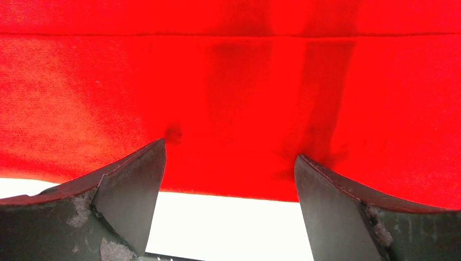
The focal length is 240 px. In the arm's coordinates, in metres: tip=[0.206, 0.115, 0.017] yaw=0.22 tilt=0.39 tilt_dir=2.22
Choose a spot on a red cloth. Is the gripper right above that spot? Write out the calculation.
Red cloth: pixel (265, 81)
Going straight down, the gripper lands at: (228, 154)
Offset right in the image ≈ 0.020 m
Offset up in the image ≈ 0.050 m
Image right, in the arm's axes = (cos(yaw), sin(yaw)) = (cos(0.22), sin(0.22)) = (0.976, 0.218)
Image up, in the arm's axes = (-sin(yaw), cos(yaw)) = (-0.218, 0.976)
Move = offset right × image right + offset up × image up = 0.020 × (0.976, 0.218) + 0.050 × (-0.218, 0.976) = (0.009, 0.053) m
Target = tip + move = (0.206, 0.115) + (0.009, 0.053) = (0.215, 0.168) m
Distance to move = √(0.009² + 0.053²) = 0.054 m
Lined up (within 0.02 m)? 0.054 ≥ 0.02, so no
